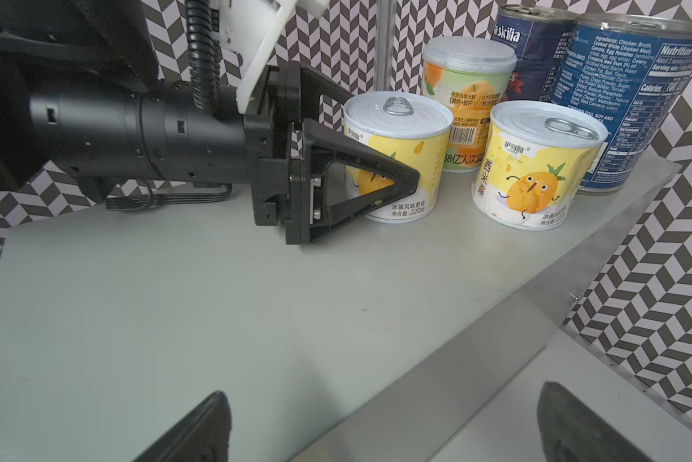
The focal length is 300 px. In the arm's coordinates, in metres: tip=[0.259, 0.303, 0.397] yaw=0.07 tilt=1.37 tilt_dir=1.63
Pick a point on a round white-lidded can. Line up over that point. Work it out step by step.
Round white-lidded can: at (545, 141)
Spot straight below the gripper: (368, 457)
Gap right in the picture ≈ 0.103 m
Gap up in the picture ≈ 0.136 m
Picture right, in the arm's axes = (cos(yaw), sin(yaw)) = (cos(0.07), sin(0.07)) = (0.998, 0.070)
Picture up, in the arm's axes = (-sin(yaw), cos(yaw)) = (-0.070, 0.998)
Move = gap right · picture right + gap up · picture up = 0.103 · (0.998, 0.070) + 0.136 · (-0.070, 0.998) = (0.093, 0.143) m
New position = tip + move = (0.259, 0.303) + (0.093, 0.143) = (0.352, 0.446) m
Length of the move = √(0.093² + 0.143²) = 0.171 m
Lined up before the move (within 0.02 m)? 0.171 ≥ 0.02, so no
